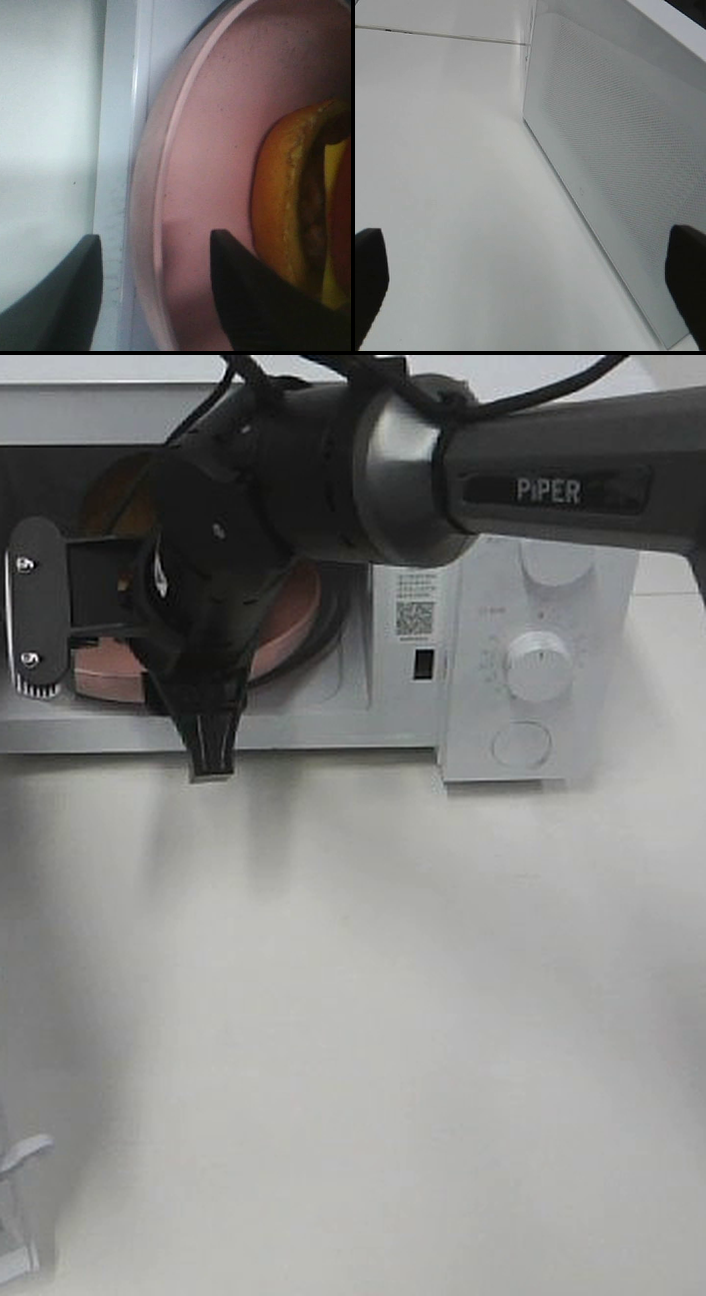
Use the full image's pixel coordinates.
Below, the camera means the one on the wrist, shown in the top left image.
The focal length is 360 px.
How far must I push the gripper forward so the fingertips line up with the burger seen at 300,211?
Around 2.2 inches to go.
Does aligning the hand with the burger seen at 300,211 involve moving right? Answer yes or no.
Yes.
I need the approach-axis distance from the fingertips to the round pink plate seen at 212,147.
Still 2.9 inches.
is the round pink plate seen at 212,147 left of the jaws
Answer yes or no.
No.
